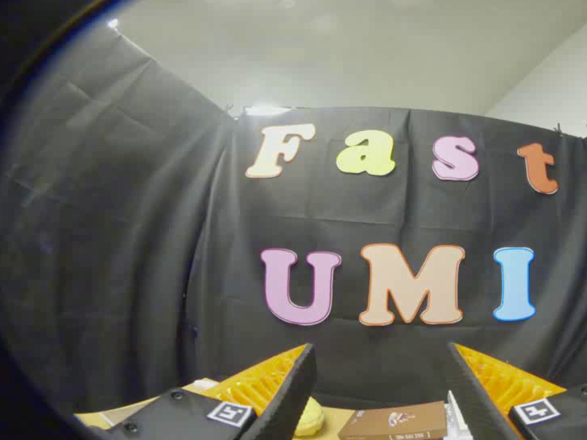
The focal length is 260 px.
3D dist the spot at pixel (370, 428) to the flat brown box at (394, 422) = 6.4 cm
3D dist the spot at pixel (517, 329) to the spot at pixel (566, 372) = 35.6 cm
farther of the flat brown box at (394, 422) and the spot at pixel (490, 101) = the spot at pixel (490, 101)
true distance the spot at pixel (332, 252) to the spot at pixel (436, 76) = 193.6 cm
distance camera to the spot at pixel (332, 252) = 94.7 cm
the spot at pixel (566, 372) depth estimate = 39.9 cm
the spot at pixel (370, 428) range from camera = 43.2 cm
